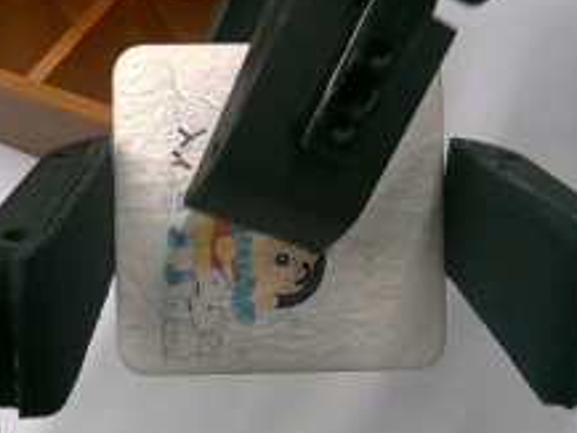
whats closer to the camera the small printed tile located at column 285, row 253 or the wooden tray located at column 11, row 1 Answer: the small printed tile
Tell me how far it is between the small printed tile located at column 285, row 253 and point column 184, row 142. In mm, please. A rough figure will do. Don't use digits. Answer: twenty-four millimetres
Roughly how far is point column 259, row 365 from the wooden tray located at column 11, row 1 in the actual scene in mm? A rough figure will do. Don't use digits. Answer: two hundred fifteen millimetres
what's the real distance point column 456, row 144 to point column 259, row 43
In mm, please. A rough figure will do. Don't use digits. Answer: thirty-seven millimetres
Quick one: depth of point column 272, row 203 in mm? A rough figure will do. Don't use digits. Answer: eighty-four millimetres
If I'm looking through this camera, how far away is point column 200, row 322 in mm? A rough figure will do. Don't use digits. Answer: ninety-four millimetres
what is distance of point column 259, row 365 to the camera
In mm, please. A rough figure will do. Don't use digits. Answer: ninety-six millimetres
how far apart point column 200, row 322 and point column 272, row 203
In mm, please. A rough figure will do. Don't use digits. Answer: twenty-five millimetres
